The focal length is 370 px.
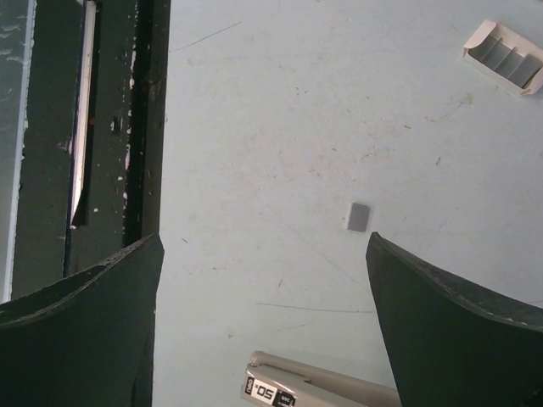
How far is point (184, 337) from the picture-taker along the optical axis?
32.2 cm

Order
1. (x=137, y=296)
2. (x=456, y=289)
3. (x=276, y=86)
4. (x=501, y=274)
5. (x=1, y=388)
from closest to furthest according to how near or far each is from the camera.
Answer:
(x=1, y=388), (x=456, y=289), (x=137, y=296), (x=501, y=274), (x=276, y=86)

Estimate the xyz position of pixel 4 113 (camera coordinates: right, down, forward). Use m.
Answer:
(-0.279, -0.094, 0.375)

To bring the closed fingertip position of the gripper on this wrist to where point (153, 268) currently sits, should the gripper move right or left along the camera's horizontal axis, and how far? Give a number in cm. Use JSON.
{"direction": "left", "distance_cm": 4.1}

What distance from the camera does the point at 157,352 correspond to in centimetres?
32.5

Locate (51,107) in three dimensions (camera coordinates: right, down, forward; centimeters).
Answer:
(-22.2, -9.7, 36.4)

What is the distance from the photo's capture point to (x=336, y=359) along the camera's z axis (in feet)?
0.975

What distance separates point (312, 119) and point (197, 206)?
129 millimetres

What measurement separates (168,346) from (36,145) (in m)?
0.238

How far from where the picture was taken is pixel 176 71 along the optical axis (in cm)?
34.9

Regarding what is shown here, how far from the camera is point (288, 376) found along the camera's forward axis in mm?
279

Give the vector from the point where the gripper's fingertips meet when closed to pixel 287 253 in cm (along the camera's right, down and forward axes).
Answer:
(1.7, 2.6, 16.3)

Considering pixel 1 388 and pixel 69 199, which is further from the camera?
pixel 69 199

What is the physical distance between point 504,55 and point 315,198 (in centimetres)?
19.0

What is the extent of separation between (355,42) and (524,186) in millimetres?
181

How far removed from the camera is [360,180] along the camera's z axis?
0.308m

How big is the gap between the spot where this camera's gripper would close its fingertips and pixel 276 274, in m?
0.169

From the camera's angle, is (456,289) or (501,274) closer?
(456,289)

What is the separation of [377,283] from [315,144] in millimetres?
199

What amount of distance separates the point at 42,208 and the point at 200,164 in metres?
0.165

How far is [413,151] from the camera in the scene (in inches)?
11.91

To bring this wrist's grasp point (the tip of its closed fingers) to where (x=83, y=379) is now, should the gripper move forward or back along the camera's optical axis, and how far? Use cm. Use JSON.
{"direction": "back", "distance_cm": 6.5}

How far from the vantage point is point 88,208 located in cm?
34.8

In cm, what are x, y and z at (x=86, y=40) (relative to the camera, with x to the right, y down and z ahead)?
(-18.8, -16.6, 36.6)

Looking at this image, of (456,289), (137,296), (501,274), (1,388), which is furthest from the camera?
(501,274)

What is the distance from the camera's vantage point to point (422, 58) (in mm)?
308

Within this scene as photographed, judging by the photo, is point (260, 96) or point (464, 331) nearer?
point (464, 331)
